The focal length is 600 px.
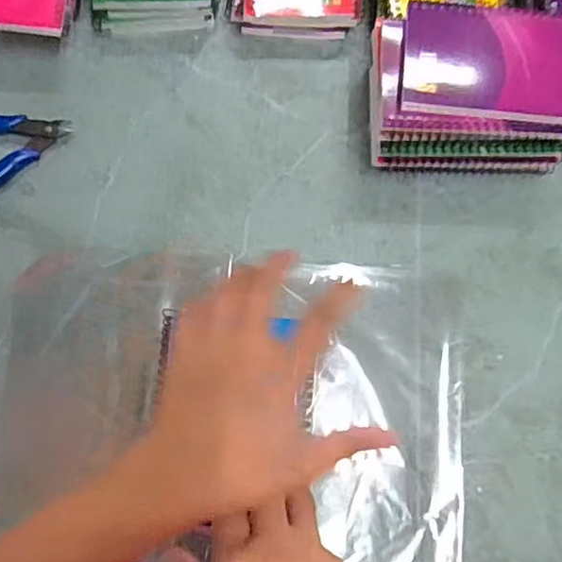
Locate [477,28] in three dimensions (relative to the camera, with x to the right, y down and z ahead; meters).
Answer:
(0.130, -0.168, 0.452)

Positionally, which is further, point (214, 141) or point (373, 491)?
point (214, 141)

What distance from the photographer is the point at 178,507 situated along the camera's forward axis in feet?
0.863

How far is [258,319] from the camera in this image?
29.6cm

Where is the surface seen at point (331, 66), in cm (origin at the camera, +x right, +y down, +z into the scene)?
(3.6, -16.5, 50.3)

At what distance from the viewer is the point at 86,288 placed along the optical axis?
0.431 metres

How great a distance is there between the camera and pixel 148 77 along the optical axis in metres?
0.488

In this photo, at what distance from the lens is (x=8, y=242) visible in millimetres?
432

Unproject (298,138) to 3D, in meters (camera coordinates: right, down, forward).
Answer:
(0.010, -0.107, 0.486)

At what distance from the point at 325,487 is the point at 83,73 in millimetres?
370

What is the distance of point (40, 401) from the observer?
15.93 inches

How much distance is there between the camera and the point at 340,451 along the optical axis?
29.1 centimetres

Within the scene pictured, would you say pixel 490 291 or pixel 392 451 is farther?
pixel 490 291

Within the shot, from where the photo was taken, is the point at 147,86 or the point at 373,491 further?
the point at 147,86

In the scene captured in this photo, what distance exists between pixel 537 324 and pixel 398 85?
19.7 centimetres

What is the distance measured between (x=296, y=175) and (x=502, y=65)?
0.501 feet

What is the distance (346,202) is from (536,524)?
0.266m

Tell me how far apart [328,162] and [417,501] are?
0.258 meters

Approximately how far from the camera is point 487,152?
456 millimetres

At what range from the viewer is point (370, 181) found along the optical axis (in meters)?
0.477

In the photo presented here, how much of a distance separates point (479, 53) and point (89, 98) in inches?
11.21
